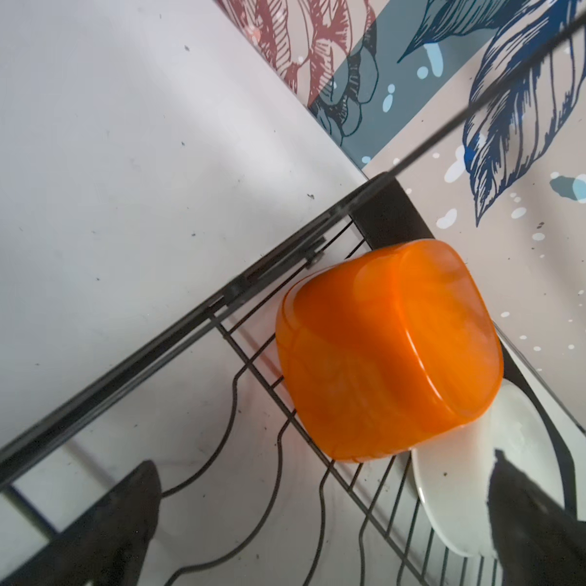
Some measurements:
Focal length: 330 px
Input: Suppose the white bowl near column 452, row 460 gets bumped rightward in the photo. Does that move it toward the centre?
Output: No.
Input: If the white bowl near column 452, row 460 were shoved to the right across the picture, would it head toward the edge or the middle?
Output: The edge.
